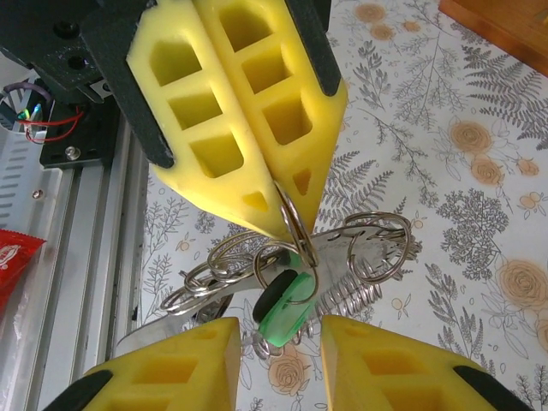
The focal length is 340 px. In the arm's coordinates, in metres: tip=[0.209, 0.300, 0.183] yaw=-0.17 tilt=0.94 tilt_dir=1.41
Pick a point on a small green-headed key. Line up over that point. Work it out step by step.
Small green-headed key: at (284, 306)
Spot straight below the gripper: (280, 336)
Error right in the picture ≈ 0.002 m
Error up in the picture ≈ 0.007 m
Picture right, in the arm's axes = (cos(yaw), sin(yaw)) = (cos(-0.17), sin(-0.17)) = (0.986, -0.169)
Picture up, in the arm's axes = (-sin(yaw), cos(yaw)) = (0.169, 0.986)
Move = error right · picture right + error up · picture up = 0.002 · (0.986, -0.169) + 0.007 · (0.169, 0.986) = (0.003, 0.007) m
Goal = tip + move = (0.209, 0.300) + (0.003, 0.007) = (0.212, 0.307) m
Length of the move = √(0.003² + 0.007²) = 0.008 m
Already lined up (within 0.02 m)? 0.008 < 0.02, so yes
